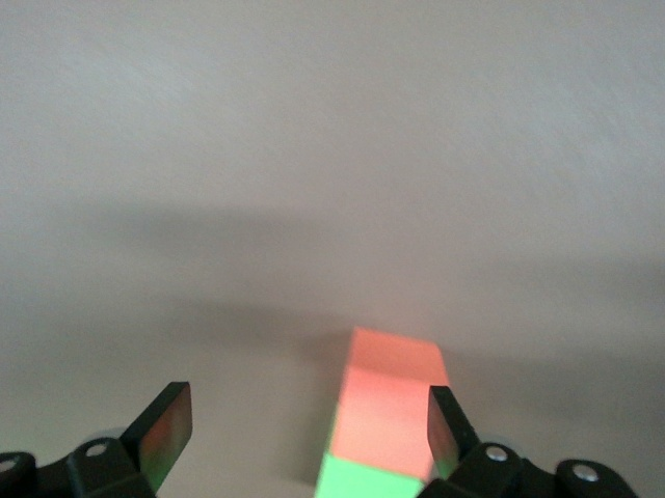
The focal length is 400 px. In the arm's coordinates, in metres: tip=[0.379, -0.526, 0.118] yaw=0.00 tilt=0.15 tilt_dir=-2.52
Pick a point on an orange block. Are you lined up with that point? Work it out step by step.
Orange block: pixel (391, 372)
Going straight down, the gripper lands at: (342, 312)
Error right in the picture ≈ 0.034 m
Error up in the picture ≈ -0.018 m
Picture right, in the arm's axes = (cos(yaw), sin(yaw)) = (cos(0.00), sin(0.00)) = (1.000, 0.000)
Picture up, in the arm's axes = (-sin(yaw), cos(yaw)) = (0.000, 1.000)
Move = error right × picture right + error up × picture up = 0.034 × (1.000, 0.000) + (-0.018) × (0.000, 1.000) = (0.034, -0.018) m
Target = tip + move = (0.379, -0.526) + (0.034, -0.018) = (0.413, -0.544) m
Distance to move = √(0.034² + (-0.018)²) = 0.038 m
Lined up (within 0.02 m)? 0.038 ≥ 0.02, so no
